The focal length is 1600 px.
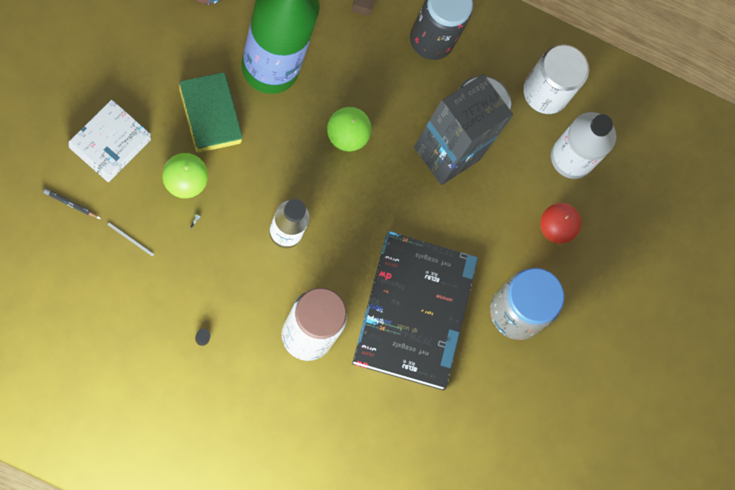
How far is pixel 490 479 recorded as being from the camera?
230.6 centimetres

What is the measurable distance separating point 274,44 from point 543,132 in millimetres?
478

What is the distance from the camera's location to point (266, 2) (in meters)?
2.167

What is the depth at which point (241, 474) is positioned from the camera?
7.385 feet

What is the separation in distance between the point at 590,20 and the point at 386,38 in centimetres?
105.7

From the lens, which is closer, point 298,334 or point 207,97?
point 298,334

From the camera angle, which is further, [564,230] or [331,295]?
[564,230]

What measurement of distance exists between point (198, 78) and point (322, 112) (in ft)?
0.633

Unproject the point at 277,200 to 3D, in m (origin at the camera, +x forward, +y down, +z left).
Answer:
(2.364, -0.066, 0.133)

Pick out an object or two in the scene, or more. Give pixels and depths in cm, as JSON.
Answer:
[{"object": "pencil", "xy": [70, 203], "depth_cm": 230.5}]

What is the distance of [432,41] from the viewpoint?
7.851 ft

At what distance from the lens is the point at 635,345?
7.856 ft

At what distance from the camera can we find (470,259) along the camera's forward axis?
236.9 cm

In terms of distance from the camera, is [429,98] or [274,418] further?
[429,98]

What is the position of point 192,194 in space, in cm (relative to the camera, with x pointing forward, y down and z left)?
(230.6, -7.3, 25.2)

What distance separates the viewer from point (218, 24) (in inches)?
95.30

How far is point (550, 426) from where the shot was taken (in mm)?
2341

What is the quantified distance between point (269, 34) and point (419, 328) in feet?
1.565
